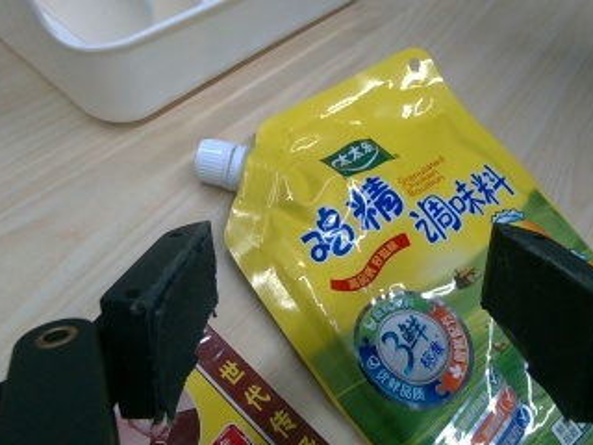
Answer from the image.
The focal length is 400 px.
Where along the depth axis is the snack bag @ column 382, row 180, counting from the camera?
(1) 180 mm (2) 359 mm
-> (1) 180 mm
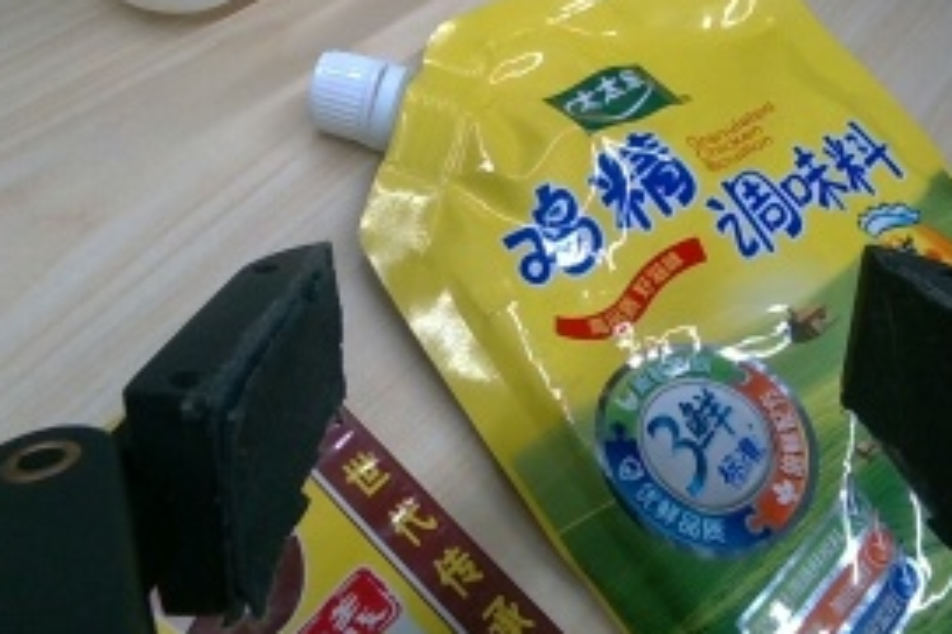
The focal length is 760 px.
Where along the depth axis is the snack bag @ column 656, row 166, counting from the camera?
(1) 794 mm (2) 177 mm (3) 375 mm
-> (2) 177 mm
